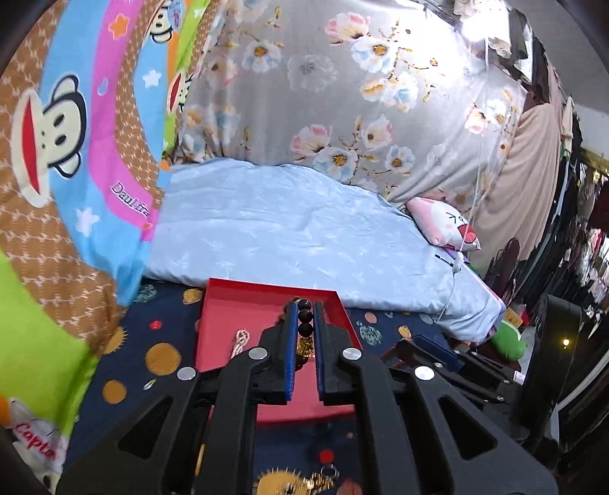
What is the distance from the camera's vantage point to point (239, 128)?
956mm

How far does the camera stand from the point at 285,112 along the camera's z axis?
0.928m

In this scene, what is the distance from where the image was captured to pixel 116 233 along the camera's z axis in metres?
0.329

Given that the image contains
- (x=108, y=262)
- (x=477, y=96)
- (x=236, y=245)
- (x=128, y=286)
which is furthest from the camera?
(x=477, y=96)

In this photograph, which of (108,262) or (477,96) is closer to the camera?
(108,262)

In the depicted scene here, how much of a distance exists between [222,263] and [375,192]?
101.9 centimetres

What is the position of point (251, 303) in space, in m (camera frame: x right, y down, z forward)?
(-0.098, 0.103, 0.414)

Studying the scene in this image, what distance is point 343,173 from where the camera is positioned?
115.5 cm

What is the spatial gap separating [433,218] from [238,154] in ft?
3.304

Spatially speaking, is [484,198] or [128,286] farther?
[484,198]

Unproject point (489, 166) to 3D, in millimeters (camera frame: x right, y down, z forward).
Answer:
(1029, -452, 945)

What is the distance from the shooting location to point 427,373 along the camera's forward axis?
6.1cm

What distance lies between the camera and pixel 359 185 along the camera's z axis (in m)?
1.203

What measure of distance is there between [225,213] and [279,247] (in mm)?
191

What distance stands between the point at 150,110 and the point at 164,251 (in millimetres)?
438

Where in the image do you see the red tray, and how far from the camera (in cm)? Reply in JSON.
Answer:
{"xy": [224, 304], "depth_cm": 39.1}

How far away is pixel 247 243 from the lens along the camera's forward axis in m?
0.519

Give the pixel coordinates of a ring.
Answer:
(335, 473)

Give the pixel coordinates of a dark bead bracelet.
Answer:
(305, 315)

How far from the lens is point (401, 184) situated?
1.175 meters
